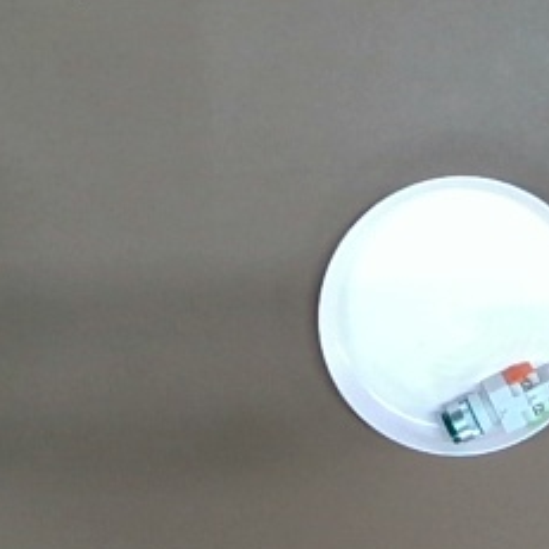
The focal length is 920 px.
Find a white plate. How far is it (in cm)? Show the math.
Position in the image: (462, 279)
Edges: (459, 177), (459, 455)
Span in pixels = 455 - 177 = 278 px
Actual span ≈ 18.1 cm
Distance from the camera = focal length × actual span / span in pixels = 920 × 18.1 / 278 = 59.9 cm
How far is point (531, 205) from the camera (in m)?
0.590
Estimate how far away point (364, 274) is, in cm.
60.6
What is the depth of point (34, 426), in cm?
62.8
